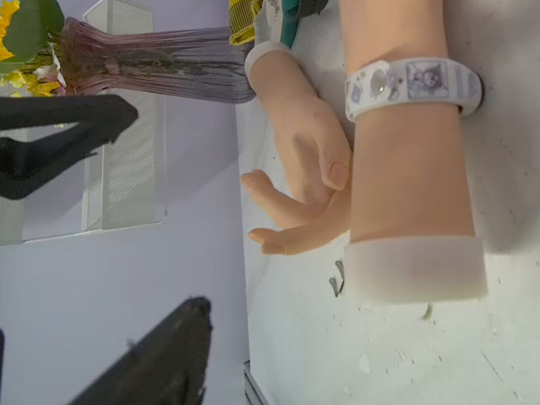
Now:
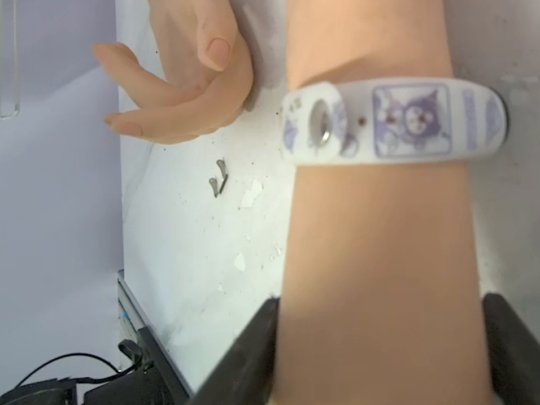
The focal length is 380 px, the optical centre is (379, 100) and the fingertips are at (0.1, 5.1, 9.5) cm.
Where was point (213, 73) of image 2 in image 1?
[333, 191]
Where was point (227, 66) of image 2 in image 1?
[345, 185]
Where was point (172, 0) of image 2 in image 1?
[294, 127]
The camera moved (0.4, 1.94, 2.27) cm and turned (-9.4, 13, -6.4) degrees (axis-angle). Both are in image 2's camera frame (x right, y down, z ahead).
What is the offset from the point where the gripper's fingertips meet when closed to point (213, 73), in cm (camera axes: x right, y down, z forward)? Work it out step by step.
Match in image 1: (333, 191)
Lens distortion: small, but non-square pixels can throw off triangulation
Depth ≈ 20.2 cm
Right of the camera = (x − centre x) × depth / focal length = (213 − 379) × 20.2 / 380 = -8.8 cm
Down from the camera = (y − centre y) × depth / focal length = (73 − 100) × 20.2 / 380 = -1.4 cm
Offset = (right, down, depth) − fingertips = (-8.8, -1.4, 20.2) − (0.1, 5.1, 9.5) = (-8.9, -6.5, 10.7) cm
Between the fingers? no
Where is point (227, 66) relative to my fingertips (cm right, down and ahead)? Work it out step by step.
Match in image 1: (345, 185)
Lens distortion: small, but non-square pixels can throw off triangulation
Depth ≈ 19.4 cm
Right of the camera = (x − centre x) × depth / focal length = (227 − 379) × 19.4 / 380 = -7.8 cm
Down from the camera = (y − centre y) × depth / focal length = (66 − 100) × 19.4 / 380 = -1.7 cm
Offset = (right, down, depth) − fingertips = (-7.8, -1.7, 19.4) − (0.1, 5.1, 9.5) = (-7.9, -6.8, 9.9) cm
Between the fingers? no
